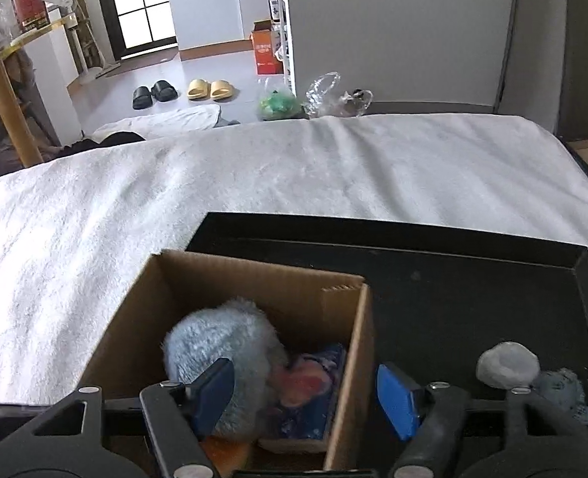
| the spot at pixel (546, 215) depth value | 15.0in. |
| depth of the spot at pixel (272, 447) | 8.1in. |
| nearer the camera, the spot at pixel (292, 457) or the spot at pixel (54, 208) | The spot at pixel (292, 457). |
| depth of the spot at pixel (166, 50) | 105.4in. |
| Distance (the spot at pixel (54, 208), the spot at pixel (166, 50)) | 107.2in. |
